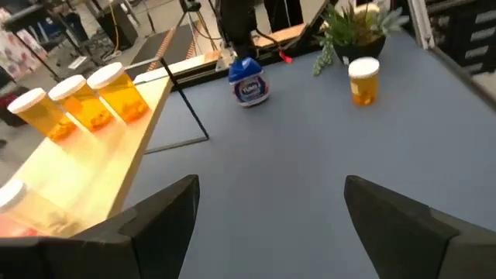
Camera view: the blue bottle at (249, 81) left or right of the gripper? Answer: Easy: left.
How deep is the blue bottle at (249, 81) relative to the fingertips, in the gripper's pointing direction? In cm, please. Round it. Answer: About 40 centimeters.
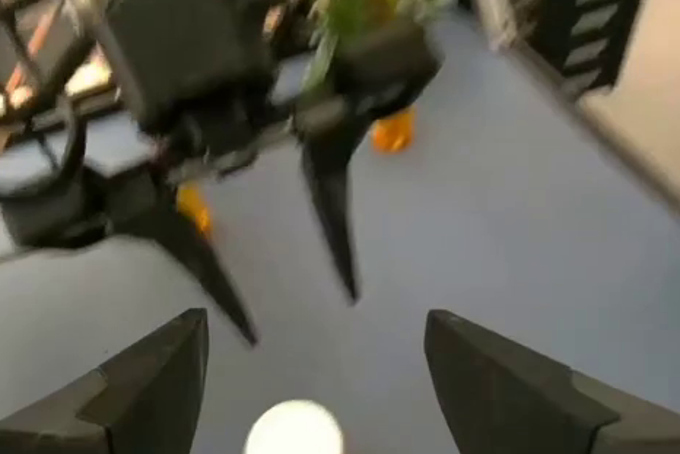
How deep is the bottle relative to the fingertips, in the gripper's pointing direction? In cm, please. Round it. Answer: About 8 centimeters.
